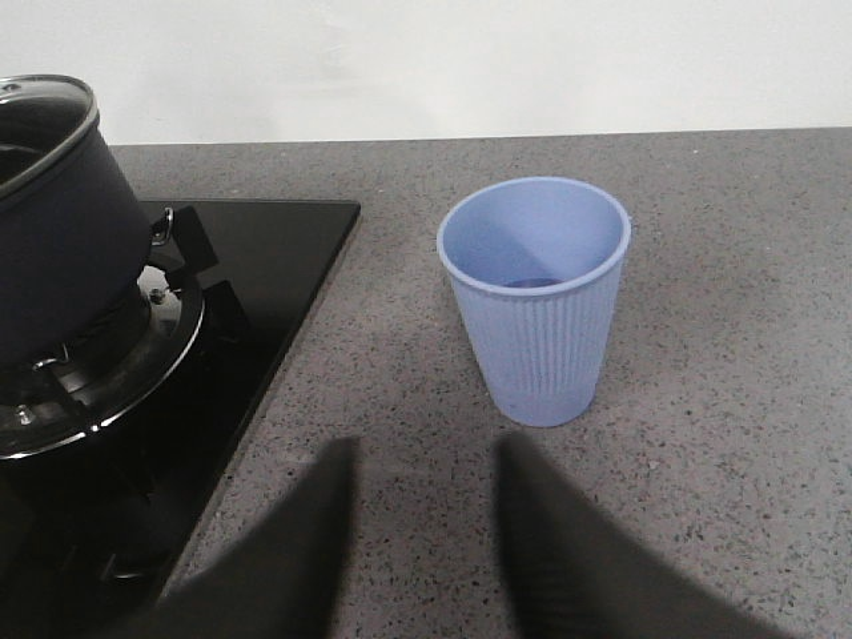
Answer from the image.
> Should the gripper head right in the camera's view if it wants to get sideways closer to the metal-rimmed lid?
no
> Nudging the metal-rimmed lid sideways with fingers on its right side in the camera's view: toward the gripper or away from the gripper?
away from the gripper
